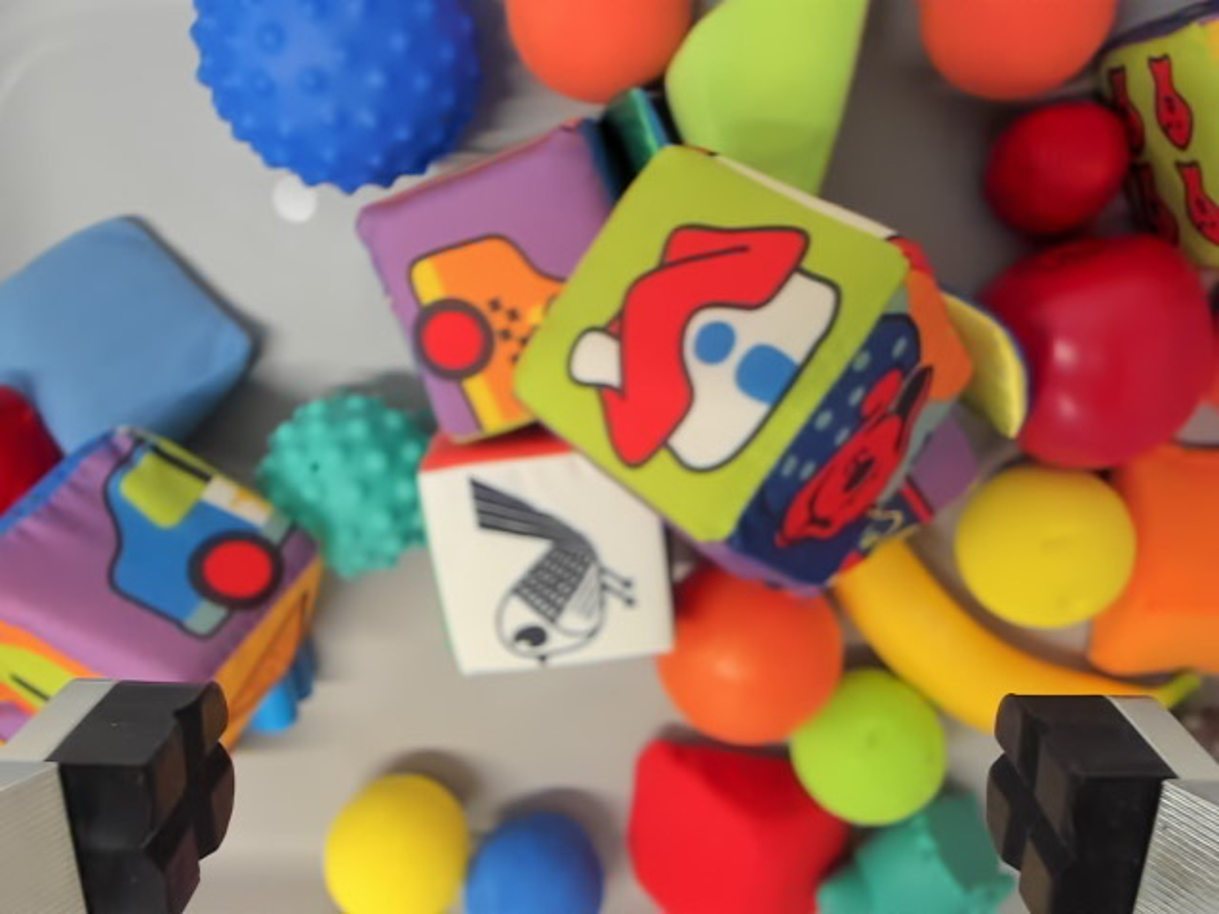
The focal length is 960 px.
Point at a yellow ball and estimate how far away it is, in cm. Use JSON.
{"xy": [400, 838], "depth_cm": 40.1}
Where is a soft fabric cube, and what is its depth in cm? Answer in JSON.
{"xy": [547, 556], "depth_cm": 32.4}
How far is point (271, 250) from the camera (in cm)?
37.0
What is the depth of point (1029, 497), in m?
0.351
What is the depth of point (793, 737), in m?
0.394
